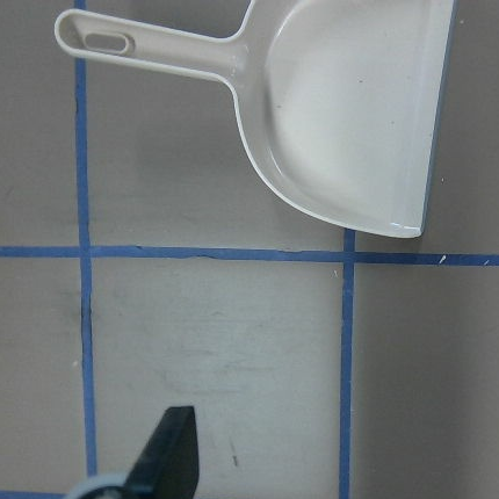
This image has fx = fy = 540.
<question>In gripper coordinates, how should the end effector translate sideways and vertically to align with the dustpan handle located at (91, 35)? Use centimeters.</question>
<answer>19.1 centimeters to the left, 16.6 centimeters up</answer>
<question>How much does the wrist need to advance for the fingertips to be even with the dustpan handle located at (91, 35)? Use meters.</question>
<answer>Approximately 0.284 meters</answer>
